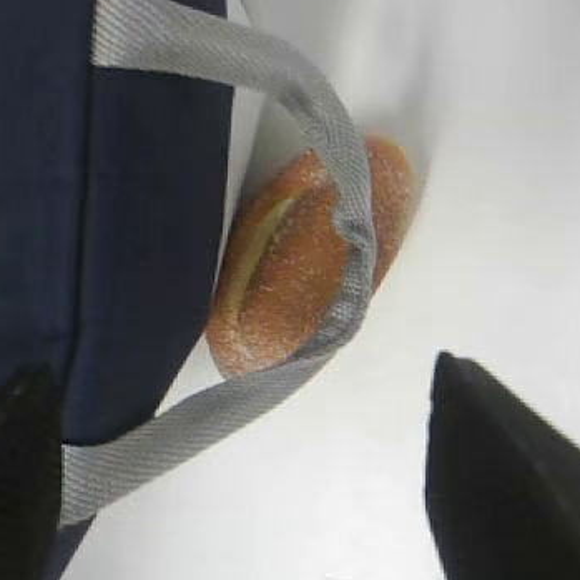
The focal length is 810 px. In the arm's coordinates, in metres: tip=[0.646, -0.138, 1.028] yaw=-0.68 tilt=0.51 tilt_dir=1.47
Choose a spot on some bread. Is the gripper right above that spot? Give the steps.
Bread: pixel (285, 261)
Where the gripper would land: (393, 305)
Error right in the picture ≈ -0.031 m
Error up in the picture ≈ 0.020 m
Picture right, in the arm's axes = (cos(yaw), sin(yaw)) = (cos(-0.68), sin(-0.68)) = (0.778, -0.629)
Picture up, in the arm's axes = (-sin(yaw), cos(yaw)) = (0.629, 0.778)
Move = error right × picture right + error up × picture up = -0.031 × (0.778, -0.629) + 0.020 × (0.629, 0.778) = (-0.012, 0.035) m
New position = tip + move = (0.646, -0.138) + (-0.012, 0.035) = (0.634, -0.103) m
Length of the move = √((-0.012)² + 0.035²) = 0.037 m
Lined up (within 0.02 m)? 0.037 ≥ 0.02, so no
